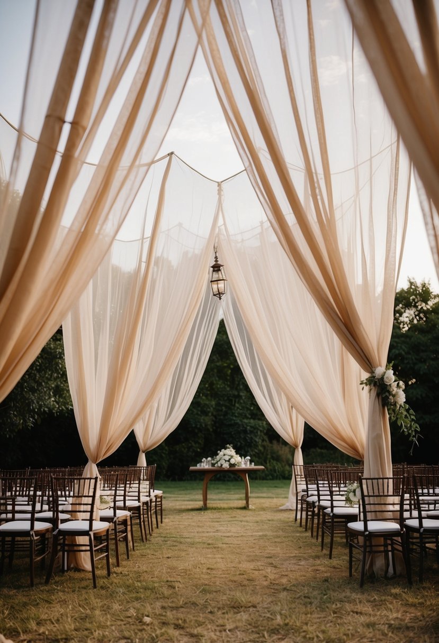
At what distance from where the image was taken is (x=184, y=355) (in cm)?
826

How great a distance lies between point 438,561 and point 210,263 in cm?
449

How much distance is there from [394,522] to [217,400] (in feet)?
42.9

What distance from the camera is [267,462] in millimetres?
16656

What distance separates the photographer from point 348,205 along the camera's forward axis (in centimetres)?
447

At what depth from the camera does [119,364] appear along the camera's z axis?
552cm

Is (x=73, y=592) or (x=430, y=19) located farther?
(x=73, y=592)

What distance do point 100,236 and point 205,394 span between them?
14.6m

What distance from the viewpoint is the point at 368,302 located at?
4.39 m

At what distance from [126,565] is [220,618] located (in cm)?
199

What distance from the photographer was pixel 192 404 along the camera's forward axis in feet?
56.3

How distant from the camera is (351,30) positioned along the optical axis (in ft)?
11.8

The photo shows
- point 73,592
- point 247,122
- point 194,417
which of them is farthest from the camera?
point 194,417

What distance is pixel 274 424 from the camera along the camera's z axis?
9633 millimetres

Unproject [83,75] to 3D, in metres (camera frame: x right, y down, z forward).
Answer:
(-0.79, -1.43, 3.06)

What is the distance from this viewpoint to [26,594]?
176 inches

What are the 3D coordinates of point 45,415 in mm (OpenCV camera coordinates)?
(-4132, 2229, 12492)

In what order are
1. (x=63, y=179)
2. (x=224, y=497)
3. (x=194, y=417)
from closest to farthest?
(x=63, y=179)
(x=224, y=497)
(x=194, y=417)

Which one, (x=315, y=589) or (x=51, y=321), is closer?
(x=51, y=321)

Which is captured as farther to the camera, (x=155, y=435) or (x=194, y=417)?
(x=194, y=417)

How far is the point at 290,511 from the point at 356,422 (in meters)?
5.00

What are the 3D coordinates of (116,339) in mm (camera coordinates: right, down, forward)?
(-1090, 187, 5559)

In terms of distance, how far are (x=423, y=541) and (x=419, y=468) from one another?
3.45 m
